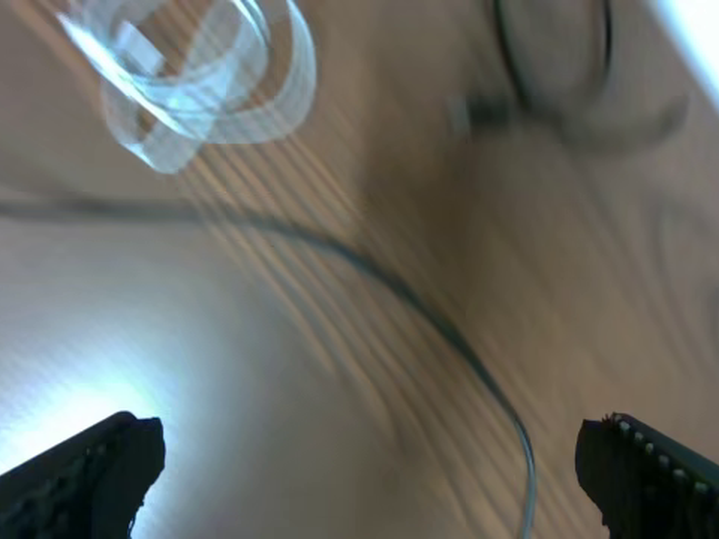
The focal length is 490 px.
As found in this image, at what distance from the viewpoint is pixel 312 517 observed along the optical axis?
1.013 ft

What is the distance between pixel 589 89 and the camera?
0.352 metres

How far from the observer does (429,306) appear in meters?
0.326

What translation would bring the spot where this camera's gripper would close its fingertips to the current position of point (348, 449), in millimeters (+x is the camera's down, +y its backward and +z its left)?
(83, -219, 9)

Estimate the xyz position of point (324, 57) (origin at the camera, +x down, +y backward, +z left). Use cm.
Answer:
(-13.7, -31.6, 2.3)

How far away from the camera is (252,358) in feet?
0.997

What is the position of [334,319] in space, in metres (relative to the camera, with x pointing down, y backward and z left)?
(0.032, -0.314, 0.016)

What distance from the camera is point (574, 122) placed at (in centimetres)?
34.9

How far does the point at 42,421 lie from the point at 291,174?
0.204 metres

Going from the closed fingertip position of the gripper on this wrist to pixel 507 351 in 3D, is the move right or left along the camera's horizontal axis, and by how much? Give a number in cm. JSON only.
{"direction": "right", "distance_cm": 10.1}

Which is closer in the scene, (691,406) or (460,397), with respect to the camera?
(460,397)

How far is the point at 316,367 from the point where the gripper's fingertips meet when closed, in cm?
22.0

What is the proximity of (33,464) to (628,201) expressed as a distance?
386 mm

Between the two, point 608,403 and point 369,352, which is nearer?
point 369,352

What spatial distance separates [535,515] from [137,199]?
338 millimetres

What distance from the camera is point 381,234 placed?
0.321m

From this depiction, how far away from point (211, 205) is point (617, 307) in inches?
11.58

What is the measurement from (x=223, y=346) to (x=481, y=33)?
27.3 centimetres

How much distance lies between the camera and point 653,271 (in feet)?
1.180

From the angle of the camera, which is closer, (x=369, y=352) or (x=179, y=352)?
(x=179, y=352)

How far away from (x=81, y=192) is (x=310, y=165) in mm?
136

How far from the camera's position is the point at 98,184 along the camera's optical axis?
289mm

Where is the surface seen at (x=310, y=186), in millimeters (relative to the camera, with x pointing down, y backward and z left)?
(-53, -313, 31)

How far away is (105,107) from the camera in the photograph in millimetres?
291

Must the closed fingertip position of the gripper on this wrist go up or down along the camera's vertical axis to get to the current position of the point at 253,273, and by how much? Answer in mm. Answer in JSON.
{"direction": "up", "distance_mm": 32}
